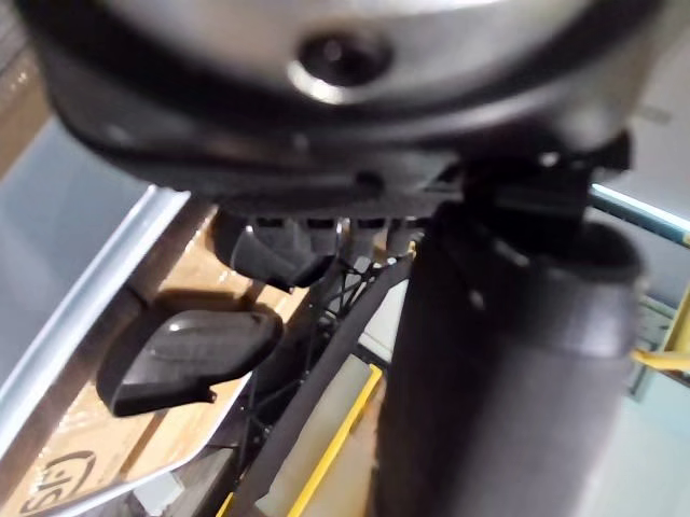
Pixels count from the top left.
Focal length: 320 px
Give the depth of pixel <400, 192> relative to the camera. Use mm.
Depth: 62mm.
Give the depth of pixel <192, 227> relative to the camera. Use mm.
Depth: 350mm.
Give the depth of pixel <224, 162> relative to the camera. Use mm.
Depth: 52mm.
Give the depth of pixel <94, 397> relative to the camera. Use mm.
Depth: 355mm.
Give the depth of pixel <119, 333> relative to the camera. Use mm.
Depth: 343mm.
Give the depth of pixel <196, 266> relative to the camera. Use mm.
Depth: 371mm.
